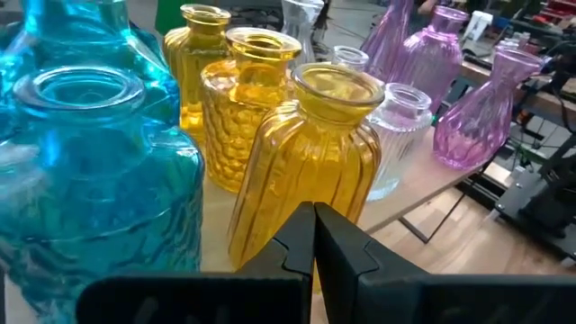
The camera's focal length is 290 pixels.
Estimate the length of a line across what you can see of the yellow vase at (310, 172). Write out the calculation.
Actual size ≈ 5.6 cm
Opposite edges: (251, 155), (368, 190)
Apparent size = √((368 - 251)² + (190 - 155)²) = 122 px
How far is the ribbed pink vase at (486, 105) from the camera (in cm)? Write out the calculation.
Actual size ≈ 4.5 cm
Opposite edges: (470, 93), (510, 125)
Apparent size = √((510 - 470)² + (125 - 93)²) = 51 px
Depth = focal length × actual size / apparent size = 290 × 4.5 / 51 = 25.6 cm
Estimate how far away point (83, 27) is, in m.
0.107
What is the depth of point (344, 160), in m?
0.120
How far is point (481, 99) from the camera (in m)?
0.263
